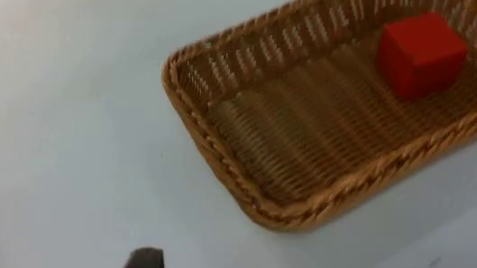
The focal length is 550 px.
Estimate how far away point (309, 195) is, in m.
0.46
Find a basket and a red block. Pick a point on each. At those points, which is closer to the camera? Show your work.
Basket: at (282, 100), depth ≈ 51.2 cm
Red block: at (421, 52), depth ≈ 45.8 cm
Compare the depths: 45.8 < 51.2
Answer: red block
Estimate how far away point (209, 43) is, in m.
0.49
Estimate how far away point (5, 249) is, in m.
0.47
